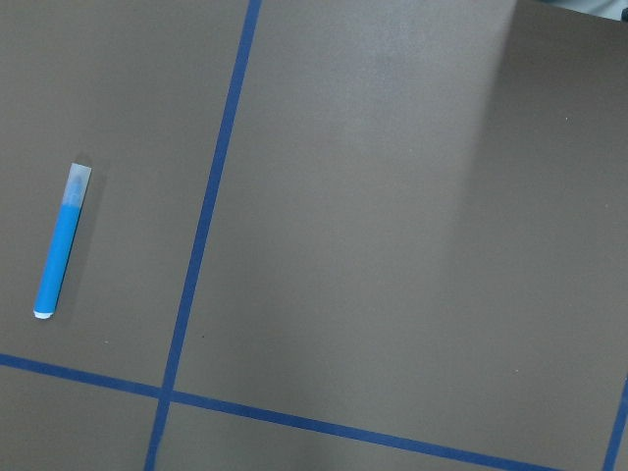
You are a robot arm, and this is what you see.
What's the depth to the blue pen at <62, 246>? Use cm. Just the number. 38
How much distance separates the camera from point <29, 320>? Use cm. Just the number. 39
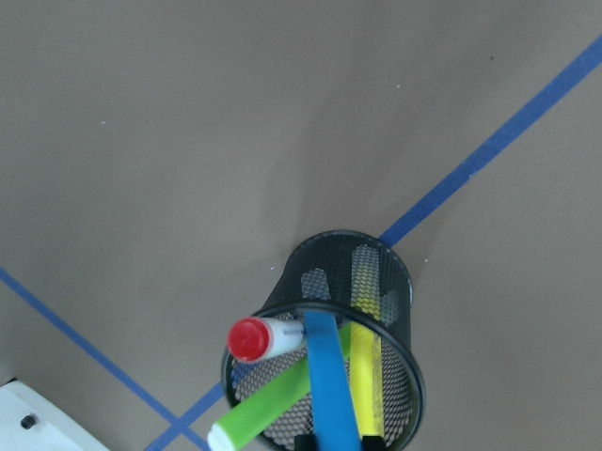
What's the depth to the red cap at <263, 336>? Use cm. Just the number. 16
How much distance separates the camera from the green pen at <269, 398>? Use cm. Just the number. 17
